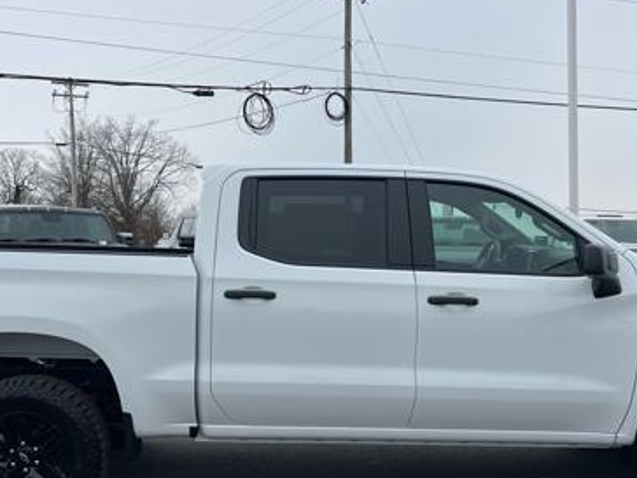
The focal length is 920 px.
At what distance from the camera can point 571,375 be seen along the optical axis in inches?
193

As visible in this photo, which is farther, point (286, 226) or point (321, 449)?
point (321, 449)

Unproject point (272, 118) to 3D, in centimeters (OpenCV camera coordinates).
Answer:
(-116, -304, 2343)

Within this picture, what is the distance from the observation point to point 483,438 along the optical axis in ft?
16.2

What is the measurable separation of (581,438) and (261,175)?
228 cm

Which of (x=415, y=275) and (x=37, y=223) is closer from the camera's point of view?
(x=415, y=275)

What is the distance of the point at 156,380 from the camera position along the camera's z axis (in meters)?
4.88

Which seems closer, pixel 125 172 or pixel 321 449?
pixel 321 449

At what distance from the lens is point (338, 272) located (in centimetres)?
489

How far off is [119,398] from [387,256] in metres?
1.64

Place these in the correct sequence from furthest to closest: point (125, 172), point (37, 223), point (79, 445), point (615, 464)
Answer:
1. point (125, 172)
2. point (37, 223)
3. point (615, 464)
4. point (79, 445)

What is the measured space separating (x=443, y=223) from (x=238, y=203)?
1.13 metres

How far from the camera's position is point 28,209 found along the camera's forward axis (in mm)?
12694

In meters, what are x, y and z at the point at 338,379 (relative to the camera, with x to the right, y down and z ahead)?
(0.11, 0.75, 4.87)

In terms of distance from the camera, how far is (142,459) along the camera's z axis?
6495 millimetres

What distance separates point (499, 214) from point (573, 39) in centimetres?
1499

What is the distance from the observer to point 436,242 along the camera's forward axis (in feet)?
16.5

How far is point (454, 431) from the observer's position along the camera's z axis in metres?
4.93

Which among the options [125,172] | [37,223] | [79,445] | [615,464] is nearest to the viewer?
[79,445]

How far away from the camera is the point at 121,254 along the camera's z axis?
4958mm

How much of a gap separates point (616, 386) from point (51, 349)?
3077mm

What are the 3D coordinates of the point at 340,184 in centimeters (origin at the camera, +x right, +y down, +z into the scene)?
(12, -30, 515)

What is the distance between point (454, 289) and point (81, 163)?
7177cm
